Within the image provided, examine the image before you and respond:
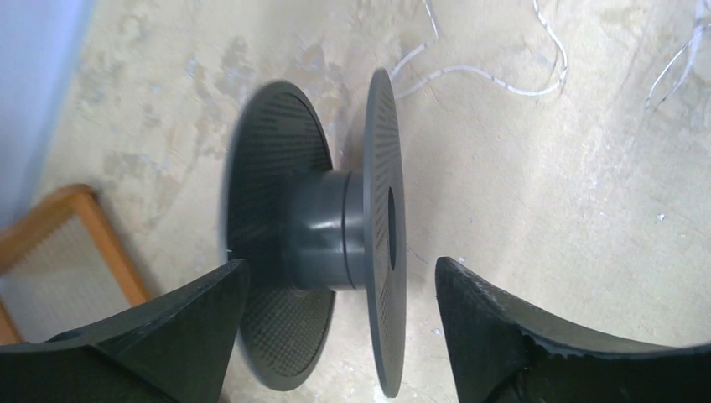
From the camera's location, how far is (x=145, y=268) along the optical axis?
0.39 meters

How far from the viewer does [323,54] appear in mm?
349

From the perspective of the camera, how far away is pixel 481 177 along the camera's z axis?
32.3 cm

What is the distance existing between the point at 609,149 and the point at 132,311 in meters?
0.35

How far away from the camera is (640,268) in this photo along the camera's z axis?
30.0 cm

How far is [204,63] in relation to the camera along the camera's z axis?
0.37m

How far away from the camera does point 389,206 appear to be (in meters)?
0.23

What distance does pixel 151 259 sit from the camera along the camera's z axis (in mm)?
388

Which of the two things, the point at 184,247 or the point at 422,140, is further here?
the point at 184,247

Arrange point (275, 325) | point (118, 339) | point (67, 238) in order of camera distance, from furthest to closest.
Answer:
point (67, 238)
point (275, 325)
point (118, 339)

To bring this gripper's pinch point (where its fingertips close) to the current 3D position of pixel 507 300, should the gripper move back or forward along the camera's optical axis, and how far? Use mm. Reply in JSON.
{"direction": "back", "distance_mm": 51}

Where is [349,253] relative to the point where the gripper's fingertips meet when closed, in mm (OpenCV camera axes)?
(1, 3, 61)

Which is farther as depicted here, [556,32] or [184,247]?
[184,247]

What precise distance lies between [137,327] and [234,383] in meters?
0.34

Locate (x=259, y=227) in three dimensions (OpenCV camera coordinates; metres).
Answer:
(-0.053, 0.012, 0.188)

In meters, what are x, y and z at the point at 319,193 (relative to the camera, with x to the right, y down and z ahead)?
(-0.025, -0.007, 0.218)

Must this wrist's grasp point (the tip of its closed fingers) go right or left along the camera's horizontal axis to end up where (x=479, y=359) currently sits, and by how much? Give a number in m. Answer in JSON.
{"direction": "right", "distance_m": 0.040}

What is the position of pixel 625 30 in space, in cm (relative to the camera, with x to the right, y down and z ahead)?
(22.2, -14.6, 30.0)

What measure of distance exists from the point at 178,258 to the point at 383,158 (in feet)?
0.97

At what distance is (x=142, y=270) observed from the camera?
1.278 ft

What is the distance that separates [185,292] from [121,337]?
0.03 meters

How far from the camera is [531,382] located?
0.07 m

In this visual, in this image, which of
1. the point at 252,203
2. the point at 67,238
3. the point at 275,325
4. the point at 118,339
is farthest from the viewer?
the point at 67,238

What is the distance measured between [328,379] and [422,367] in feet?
0.30

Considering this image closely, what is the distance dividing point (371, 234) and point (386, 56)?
0.25 m

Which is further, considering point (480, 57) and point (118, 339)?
point (480, 57)

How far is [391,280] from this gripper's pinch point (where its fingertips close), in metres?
0.06
